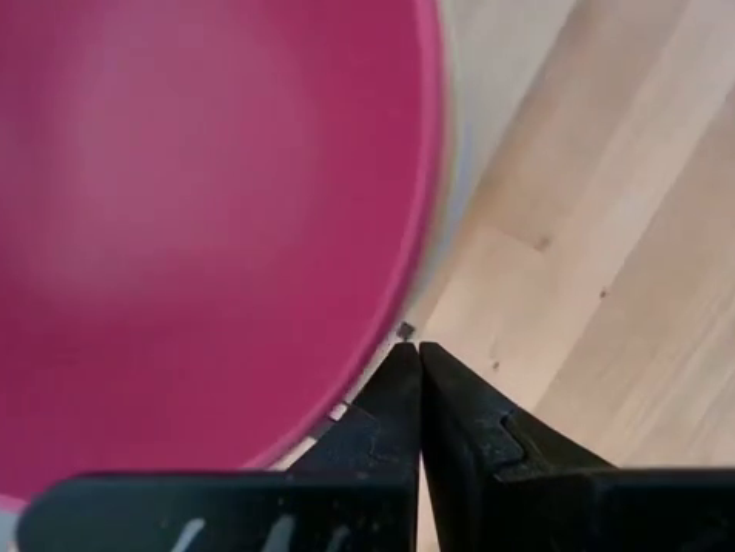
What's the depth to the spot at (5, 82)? Roughly 13.4 centimeters.
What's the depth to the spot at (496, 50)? Roughly 18.7 centimeters.
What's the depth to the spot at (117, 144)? Roughly 14.0 centimeters.
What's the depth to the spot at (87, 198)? Roughly 14.1 centimeters.
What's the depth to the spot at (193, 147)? Roughly 13.8 centimeters.
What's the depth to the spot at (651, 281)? Roughly 31.8 centimeters.
